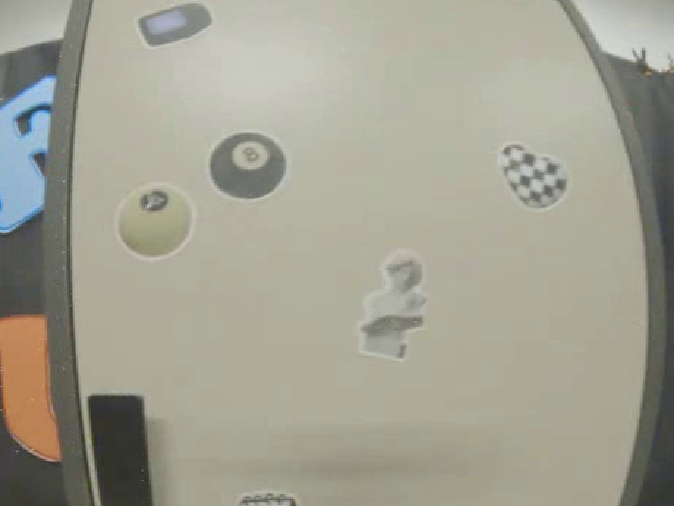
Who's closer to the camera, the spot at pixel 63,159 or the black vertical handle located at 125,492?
black vertical handle located at 125,492
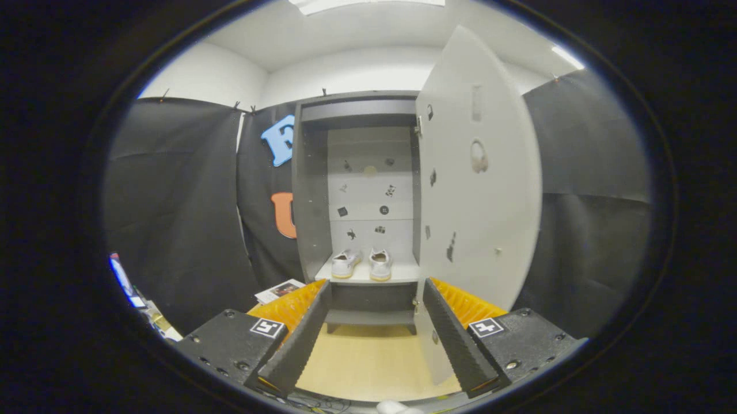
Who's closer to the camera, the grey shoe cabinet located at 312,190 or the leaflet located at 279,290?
grey shoe cabinet
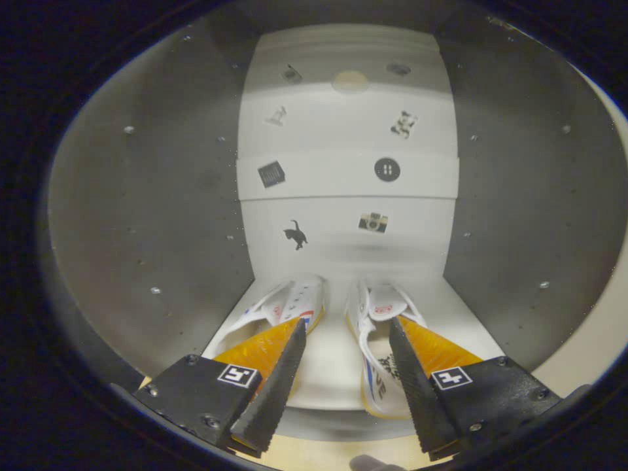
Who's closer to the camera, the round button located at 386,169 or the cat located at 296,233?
round button
